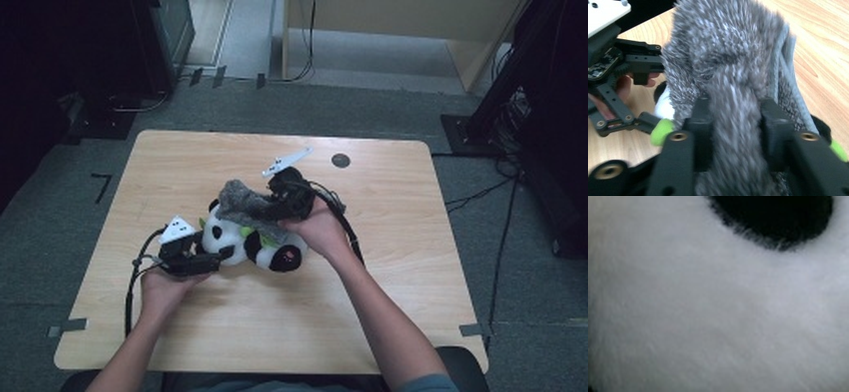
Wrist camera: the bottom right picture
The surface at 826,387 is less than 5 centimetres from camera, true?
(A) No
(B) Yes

(A)

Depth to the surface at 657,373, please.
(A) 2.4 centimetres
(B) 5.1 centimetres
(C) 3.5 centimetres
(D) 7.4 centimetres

(D)

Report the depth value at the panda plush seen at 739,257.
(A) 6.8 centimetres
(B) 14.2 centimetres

(A)

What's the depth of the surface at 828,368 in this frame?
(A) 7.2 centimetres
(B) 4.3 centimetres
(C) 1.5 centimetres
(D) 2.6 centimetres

(A)

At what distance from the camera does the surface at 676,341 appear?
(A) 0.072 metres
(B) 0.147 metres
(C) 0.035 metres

(A)

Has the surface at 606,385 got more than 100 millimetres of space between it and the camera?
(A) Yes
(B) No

(B)

